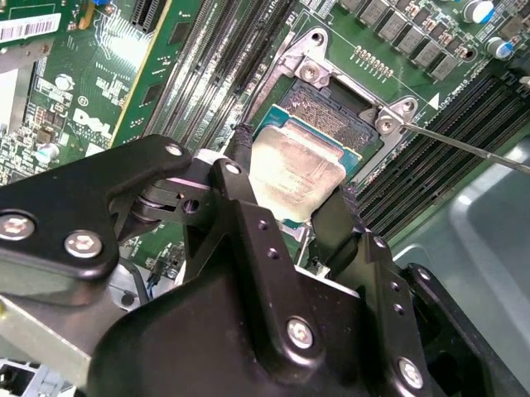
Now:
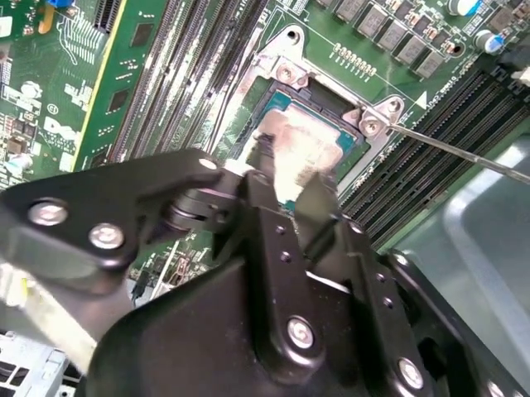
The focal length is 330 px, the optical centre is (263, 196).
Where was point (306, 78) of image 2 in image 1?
[328, 77]
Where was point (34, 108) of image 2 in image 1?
[65, 100]
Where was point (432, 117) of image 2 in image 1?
[443, 118]
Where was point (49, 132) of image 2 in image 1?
[77, 123]
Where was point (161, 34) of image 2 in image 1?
[194, 32]
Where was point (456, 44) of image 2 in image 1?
[469, 49]
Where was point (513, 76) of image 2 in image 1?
[521, 81]
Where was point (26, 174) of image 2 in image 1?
[52, 163]
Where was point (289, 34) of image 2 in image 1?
[313, 36]
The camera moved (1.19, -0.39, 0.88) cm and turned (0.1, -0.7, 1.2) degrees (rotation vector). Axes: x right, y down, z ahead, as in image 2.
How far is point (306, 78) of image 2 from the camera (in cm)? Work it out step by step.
Match in image 1: (328, 77)
Lens distortion: small
With the camera's turn undone = (328, 77) rotated by (-0.1, 0.7, -1.2) degrees = (330, 76)
Parallax in x = 330 - 306 = 24 px
Pixels from centre = 330 - 263 = 67 px
Depth = (focal length × move right - pixels from centre × move ahead) / parallax = (330 × 1.19 - 67 × 0.88) / 24 = (392.7 - 58.96) / 24 = 333.74 / 24 = 13.9 cm
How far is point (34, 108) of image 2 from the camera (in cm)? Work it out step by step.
Match in image 1: (65, 100)
Lens distortion: small
With the camera's turn undone = (65, 100) rotated by (-0.1, 0.7, -1.2) degrees = (69, 105)
Parallax in x = 69 - 34 = 35 px
Pixels from centre = 69 - 263 = -194 px
Depth = (focal length × move right - pixels from centre × move ahead) / parallax = (330 × 1.19 - (-194) × 0.88) / 35 = (392.7 - (-170.72)) / 35 = 563.42 / 35 = 16.1 cm
